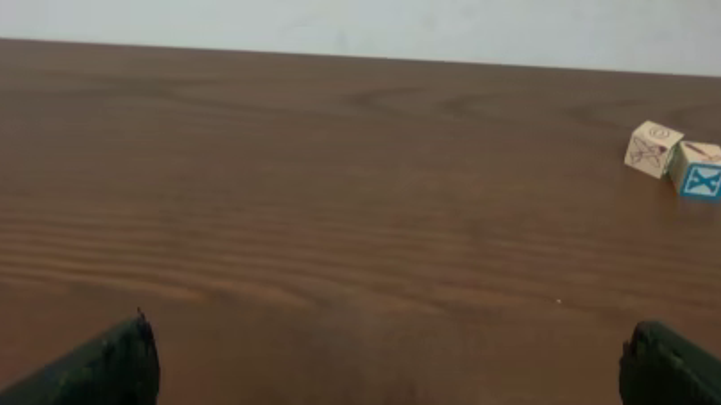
Input: distance from fingertips to the number-one block near column 702, row 166?
Output: Approximately 380 millimetres.
